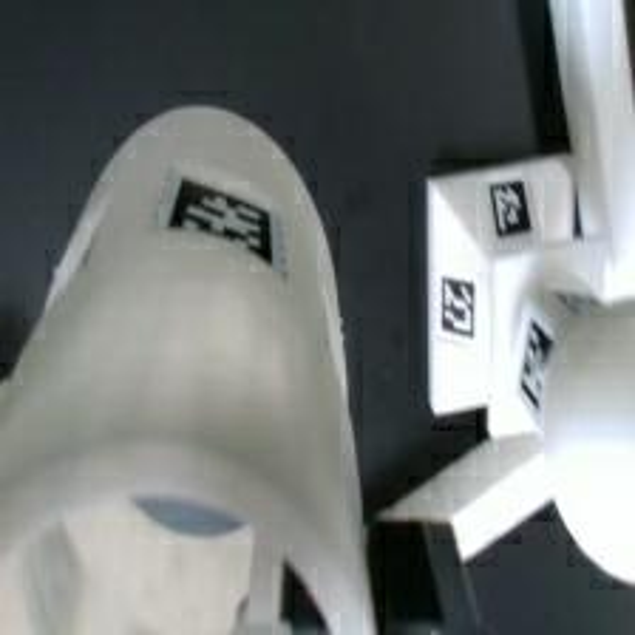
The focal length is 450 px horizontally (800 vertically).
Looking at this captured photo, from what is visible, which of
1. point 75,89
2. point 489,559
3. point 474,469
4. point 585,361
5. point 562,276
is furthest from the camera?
point 489,559

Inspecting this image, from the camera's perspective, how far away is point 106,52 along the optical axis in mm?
252

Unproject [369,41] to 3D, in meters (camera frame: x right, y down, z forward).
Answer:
(0.027, -0.088, 0.257)

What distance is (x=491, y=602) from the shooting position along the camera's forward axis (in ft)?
1.073

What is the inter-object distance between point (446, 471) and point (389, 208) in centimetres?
10.9

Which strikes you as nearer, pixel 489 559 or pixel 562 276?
pixel 562 276

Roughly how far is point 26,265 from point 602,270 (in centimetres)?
31.9

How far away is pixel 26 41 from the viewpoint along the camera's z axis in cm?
24.9

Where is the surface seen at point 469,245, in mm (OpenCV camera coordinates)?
(86, -22, 262)

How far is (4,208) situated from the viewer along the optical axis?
26.4cm

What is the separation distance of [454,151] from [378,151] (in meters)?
0.047

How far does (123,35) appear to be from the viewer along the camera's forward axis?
0.251 metres

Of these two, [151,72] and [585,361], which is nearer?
[585,361]

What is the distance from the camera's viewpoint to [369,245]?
277mm

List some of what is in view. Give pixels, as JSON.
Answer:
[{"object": "shade", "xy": [199, 355]}]

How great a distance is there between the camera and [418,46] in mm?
259

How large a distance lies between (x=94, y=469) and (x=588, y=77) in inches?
10.33

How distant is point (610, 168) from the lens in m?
0.246
